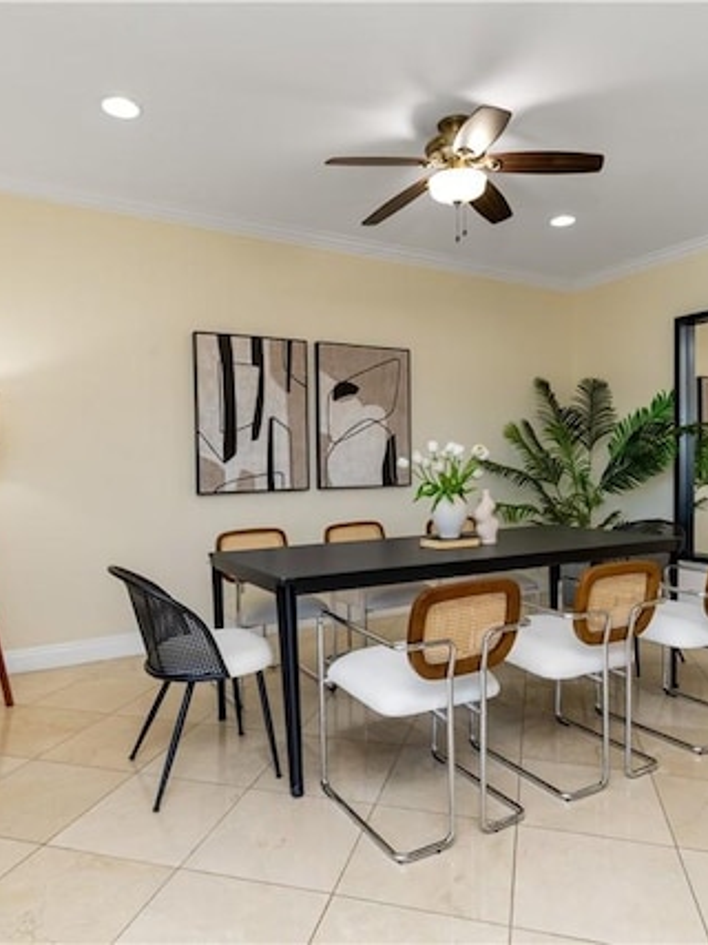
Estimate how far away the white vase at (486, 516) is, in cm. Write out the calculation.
Edges: (482, 489), (490, 544)
Actual size ≈ 26.3 cm
Size in pixels = √((490 − 482)² + (544 − 489)²) = 56 px
Focal length ≈ 650 px
Depth = focal length × actual size ÷ size in pixels = 650 × 26.3 ÷ 56 = 305.3 cm
